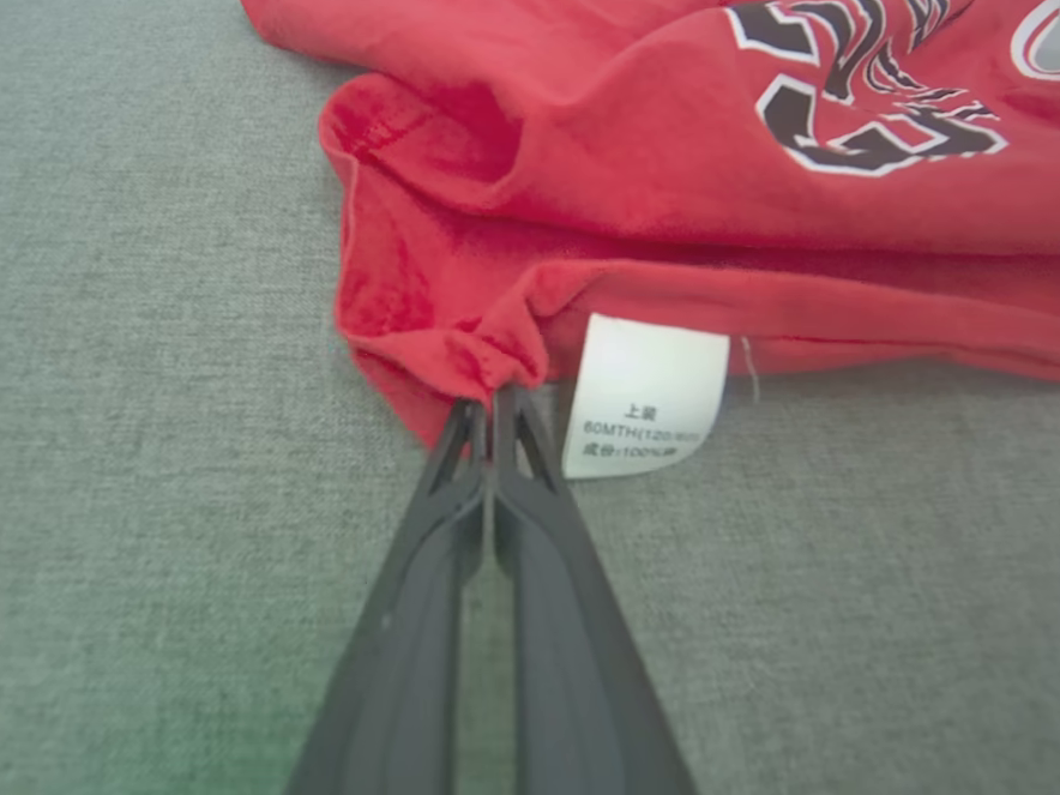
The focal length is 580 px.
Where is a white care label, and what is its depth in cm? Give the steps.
Location: (644, 392)
Edge pixels: (634, 474), (660, 327)
Span in the image = √((660 − 634)² + (474 − 327)²) = 149 px
True span ≈ 3.0 cm
Depth = focal length × true span ÷ span in the image = 580 × 3.0 ÷ 149 = 11.7 cm
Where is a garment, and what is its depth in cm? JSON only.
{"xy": [673, 172], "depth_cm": 12.9}
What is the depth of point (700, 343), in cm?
11.5
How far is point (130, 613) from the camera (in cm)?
9.7
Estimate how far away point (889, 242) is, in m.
0.137
